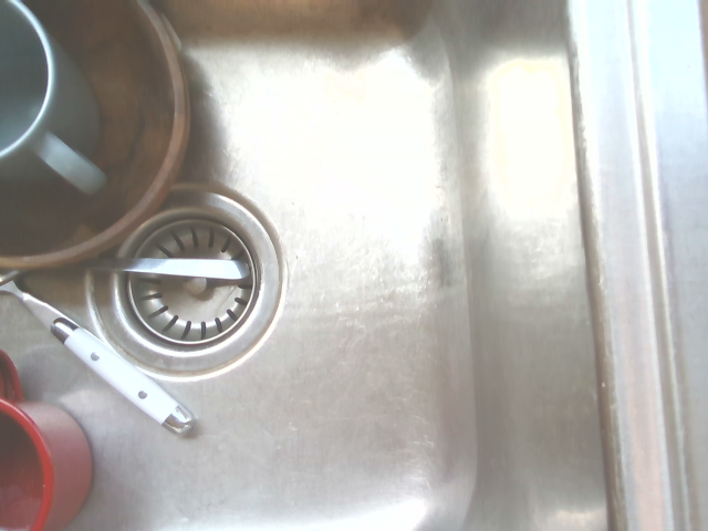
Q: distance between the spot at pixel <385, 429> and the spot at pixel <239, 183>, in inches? 6.8
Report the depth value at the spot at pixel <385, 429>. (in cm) 39.5
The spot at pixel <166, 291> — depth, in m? 0.415
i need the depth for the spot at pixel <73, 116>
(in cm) 36.1
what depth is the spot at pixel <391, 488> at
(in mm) 392
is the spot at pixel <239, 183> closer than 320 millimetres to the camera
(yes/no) No
